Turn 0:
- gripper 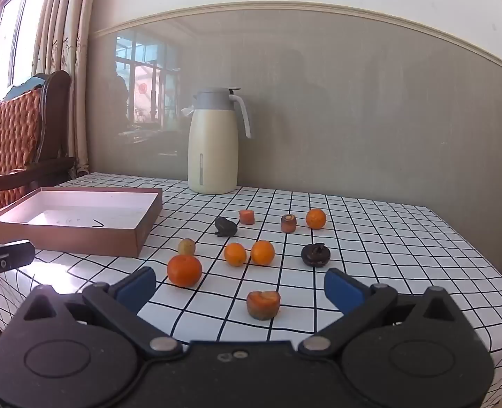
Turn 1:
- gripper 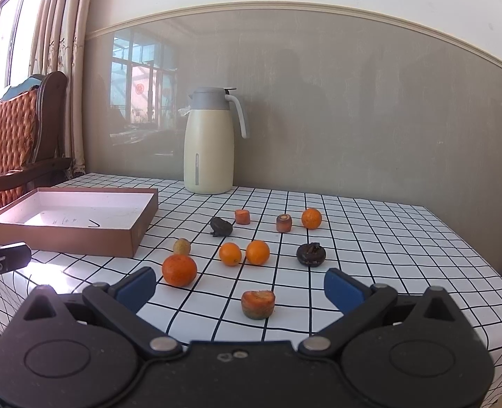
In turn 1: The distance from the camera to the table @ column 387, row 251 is 41.3 centimeters.
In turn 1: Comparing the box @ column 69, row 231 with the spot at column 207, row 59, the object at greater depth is the spot at column 207, row 59.
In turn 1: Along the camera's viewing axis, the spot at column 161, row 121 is 76.6 centimeters out.
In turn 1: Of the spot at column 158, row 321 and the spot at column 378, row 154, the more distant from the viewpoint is the spot at column 378, row 154.
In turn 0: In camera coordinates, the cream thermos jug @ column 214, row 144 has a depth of 62.0 centimeters.
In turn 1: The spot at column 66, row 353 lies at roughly 4.2 centimeters from the camera.
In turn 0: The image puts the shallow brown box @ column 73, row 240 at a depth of 32.9 centimeters.
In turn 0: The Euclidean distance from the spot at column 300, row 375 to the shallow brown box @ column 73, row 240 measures 39.9 centimeters.
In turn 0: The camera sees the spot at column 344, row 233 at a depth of 48.0 centimeters.
